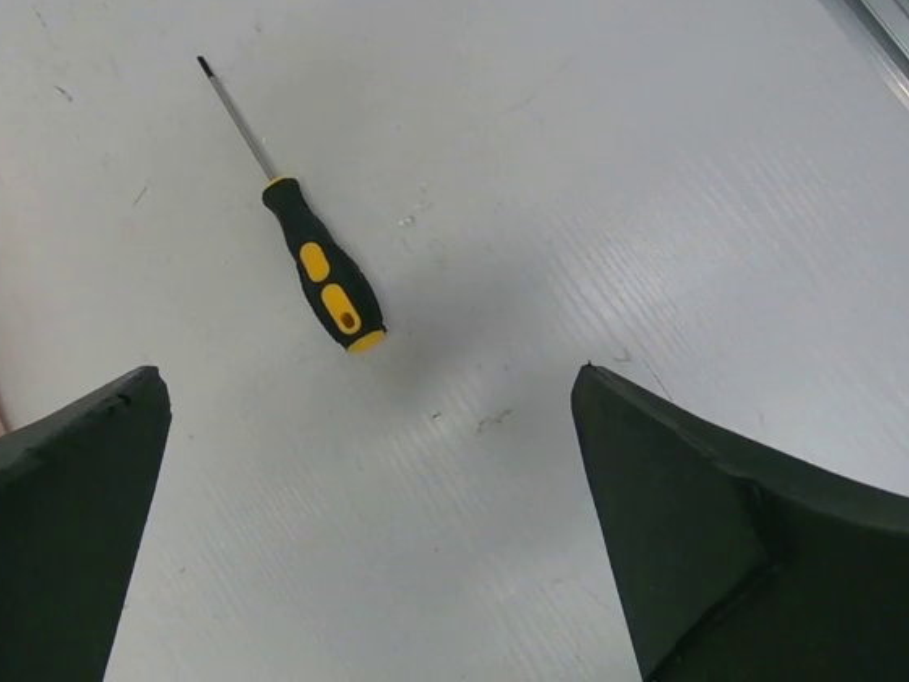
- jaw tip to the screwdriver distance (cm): 14
